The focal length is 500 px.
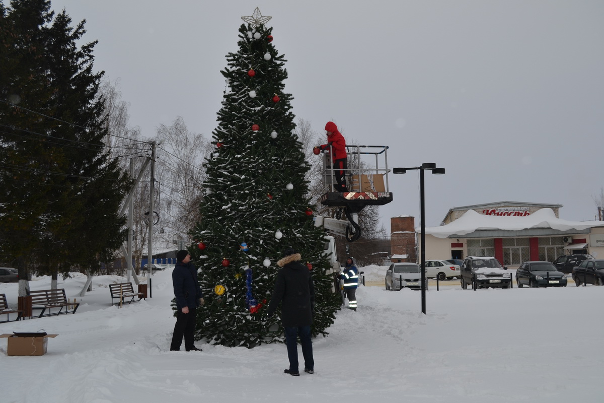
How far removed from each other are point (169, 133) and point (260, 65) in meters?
31.4

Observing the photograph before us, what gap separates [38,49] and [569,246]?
4647cm

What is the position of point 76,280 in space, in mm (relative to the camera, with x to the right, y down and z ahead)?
(-14700, 5141, 32625)

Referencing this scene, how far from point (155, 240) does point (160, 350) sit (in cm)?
4241

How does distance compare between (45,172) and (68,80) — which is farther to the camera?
(68,80)

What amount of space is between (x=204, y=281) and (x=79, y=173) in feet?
40.9

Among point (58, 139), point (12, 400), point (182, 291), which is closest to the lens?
point (12, 400)

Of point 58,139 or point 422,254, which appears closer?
point 422,254

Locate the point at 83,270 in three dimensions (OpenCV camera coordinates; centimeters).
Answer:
(-962, 305, 2200)

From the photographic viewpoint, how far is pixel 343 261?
4772cm

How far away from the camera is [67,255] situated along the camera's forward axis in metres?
17.8

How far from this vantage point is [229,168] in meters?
9.66

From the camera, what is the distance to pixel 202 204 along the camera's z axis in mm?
9883

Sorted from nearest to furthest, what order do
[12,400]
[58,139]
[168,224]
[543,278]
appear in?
[12,400] → [58,139] → [543,278] → [168,224]

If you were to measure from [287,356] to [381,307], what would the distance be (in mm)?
8717

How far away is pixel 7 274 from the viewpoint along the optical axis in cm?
4103

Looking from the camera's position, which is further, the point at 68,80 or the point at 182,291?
the point at 68,80

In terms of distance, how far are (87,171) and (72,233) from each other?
2.94 meters

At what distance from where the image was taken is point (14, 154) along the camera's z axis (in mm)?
15867

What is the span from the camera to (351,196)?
39.1ft

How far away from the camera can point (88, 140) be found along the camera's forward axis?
19531 mm

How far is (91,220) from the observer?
1905 centimetres

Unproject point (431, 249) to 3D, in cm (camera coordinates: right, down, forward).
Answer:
(1271, 473, 4922)
